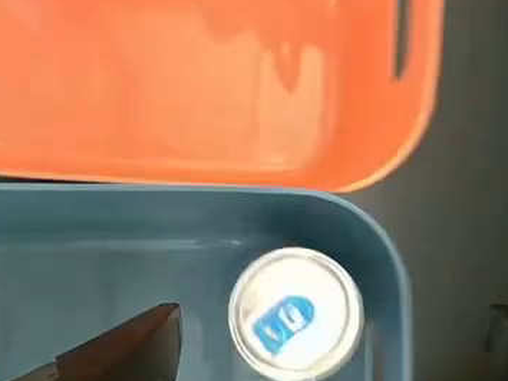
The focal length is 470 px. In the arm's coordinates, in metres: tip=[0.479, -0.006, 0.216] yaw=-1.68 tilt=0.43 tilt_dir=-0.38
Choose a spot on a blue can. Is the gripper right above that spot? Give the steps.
Blue can: at (294, 315)
Spot straight below the gripper: (290, 300)
Gap right in the picture ≈ 0.002 m
Gap up in the picture ≈ -0.006 m
Picture right, in the arm's axes = (cos(yaw), sin(yaw)) = (cos(-1.68), sin(-1.68)) = (-0.109, -0.994)
Picture up, in the arm's axes = (-sin(yaw), cos(yaw)) = (0.994, -0.109)
Move = gap right · picture right + gap up · picture up = 0.002 · (-0.109, -0.994) + (-0.006) · (0.994, -0.109) = (-0.006, -0.001) m
Target = tip + move = (0.479, -0.006) + (-0.006, -0.001) = (0.473, -0.007) m
Distance to move = √((-0.006)² + (-0.001)²) = 0.006 m
Lined up (within 0.02 m)? 0.006 < 0.02, so yes
